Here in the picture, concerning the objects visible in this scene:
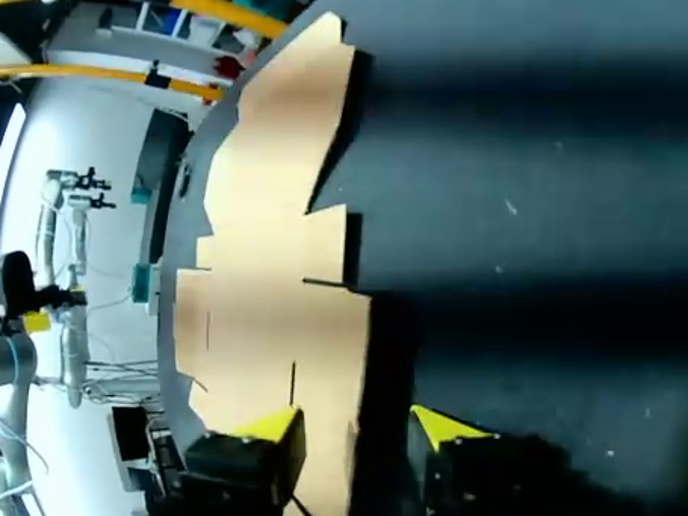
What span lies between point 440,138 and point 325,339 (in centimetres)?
10.9

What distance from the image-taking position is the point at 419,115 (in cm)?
13.2

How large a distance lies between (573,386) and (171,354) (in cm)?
62.1

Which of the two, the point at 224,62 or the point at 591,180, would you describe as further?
the point at 224,62

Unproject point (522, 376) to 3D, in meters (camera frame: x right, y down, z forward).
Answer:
(0.056, 0.036, 0.082)

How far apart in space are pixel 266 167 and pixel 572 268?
0.733 feet

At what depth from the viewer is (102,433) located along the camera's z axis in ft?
7.134

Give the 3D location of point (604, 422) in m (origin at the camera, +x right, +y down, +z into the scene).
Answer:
(0.075, 0.045, 0.058)

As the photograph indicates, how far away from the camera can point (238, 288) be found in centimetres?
25.1

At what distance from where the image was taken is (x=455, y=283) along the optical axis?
0.354ft

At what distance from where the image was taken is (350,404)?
0.445ft

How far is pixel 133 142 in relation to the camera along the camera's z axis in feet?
8.094

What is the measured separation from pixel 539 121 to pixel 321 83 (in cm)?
15.7

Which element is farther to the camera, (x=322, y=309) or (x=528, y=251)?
(x=322, y=309)

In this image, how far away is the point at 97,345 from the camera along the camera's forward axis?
223.3 cm

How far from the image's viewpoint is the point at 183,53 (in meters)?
2.506

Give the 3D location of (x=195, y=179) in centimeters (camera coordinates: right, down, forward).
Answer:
(-25.9, -14.2, 50.2)

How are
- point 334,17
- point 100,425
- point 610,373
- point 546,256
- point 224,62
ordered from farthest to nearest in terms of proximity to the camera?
point 224,62
point 100,425
point 334,17
point 546,256
point 610,373

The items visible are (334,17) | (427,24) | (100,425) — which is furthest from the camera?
(100,425)

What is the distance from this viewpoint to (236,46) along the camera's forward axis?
2676 millimetres

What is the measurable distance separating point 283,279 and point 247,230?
7.9 centimetres

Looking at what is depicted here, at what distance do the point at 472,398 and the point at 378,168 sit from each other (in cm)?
10.9

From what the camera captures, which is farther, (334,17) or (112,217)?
(112,217)
